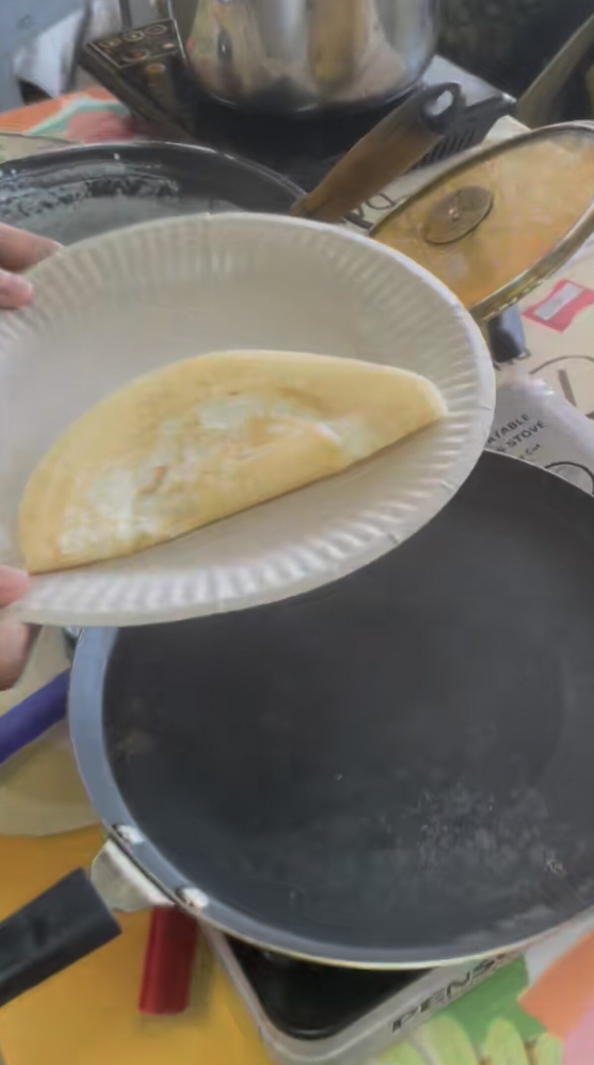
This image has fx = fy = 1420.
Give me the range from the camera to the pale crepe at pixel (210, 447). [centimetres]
about 71.3 cm
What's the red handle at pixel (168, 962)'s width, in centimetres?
about 2.3 cm
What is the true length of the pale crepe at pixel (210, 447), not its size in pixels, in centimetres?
about 21.2 cm
